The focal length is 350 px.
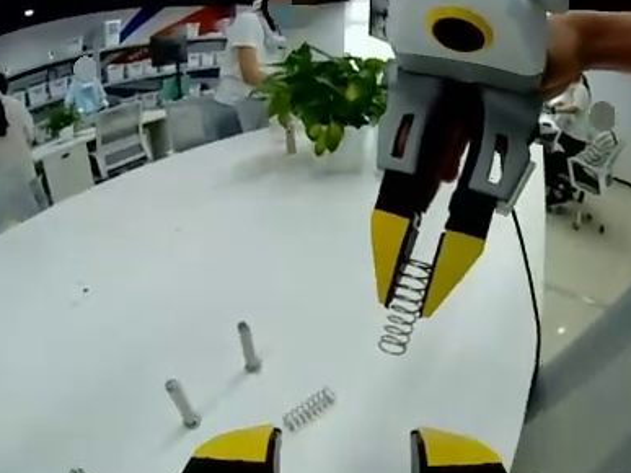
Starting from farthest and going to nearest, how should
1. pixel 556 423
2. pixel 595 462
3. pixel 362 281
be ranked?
pixel 362 281
pixel 556 423
pixel 595 462

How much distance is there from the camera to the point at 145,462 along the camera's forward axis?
0.22m

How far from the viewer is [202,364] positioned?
0.33 metres

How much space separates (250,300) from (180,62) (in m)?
4.19

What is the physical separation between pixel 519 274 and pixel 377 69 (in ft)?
1.75

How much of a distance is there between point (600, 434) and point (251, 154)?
1.09m

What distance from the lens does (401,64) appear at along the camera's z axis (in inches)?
6.38

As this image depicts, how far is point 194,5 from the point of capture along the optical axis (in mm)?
4950

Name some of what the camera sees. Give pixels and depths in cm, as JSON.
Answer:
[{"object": "loose spring", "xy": [308, 410], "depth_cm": 27.1}]

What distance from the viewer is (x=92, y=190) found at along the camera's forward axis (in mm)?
916

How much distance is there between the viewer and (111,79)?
4357 mm

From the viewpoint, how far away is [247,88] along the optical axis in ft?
4.76

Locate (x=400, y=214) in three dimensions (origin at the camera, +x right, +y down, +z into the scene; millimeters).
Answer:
(41, -11, 166)

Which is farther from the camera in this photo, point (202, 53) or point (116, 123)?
point (202, 53)

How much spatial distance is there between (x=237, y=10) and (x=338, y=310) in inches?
270.42

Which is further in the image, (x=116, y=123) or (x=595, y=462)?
(x=116, y=123)

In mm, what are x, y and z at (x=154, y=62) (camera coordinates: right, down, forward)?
(-1936, -2074, 3393)

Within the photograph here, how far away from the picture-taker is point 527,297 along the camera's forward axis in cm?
40.1
